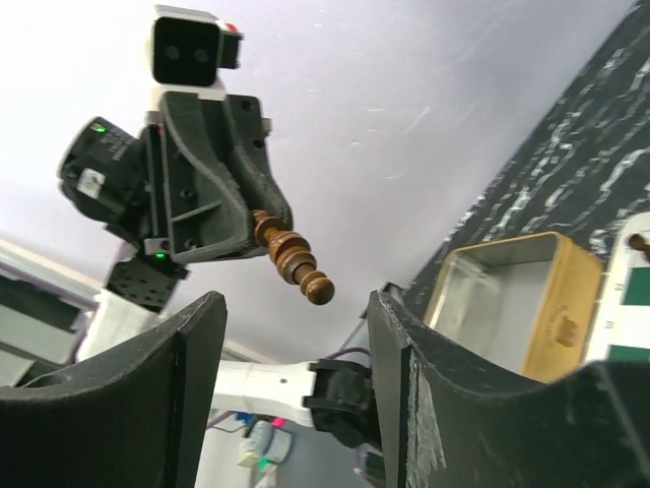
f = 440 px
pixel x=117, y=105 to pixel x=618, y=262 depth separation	25.0 centimetres
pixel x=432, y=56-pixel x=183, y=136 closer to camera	pixel x=183, y=136
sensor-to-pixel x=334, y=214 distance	76.2 centimetres
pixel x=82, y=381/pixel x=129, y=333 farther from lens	pixel x=129, y=333
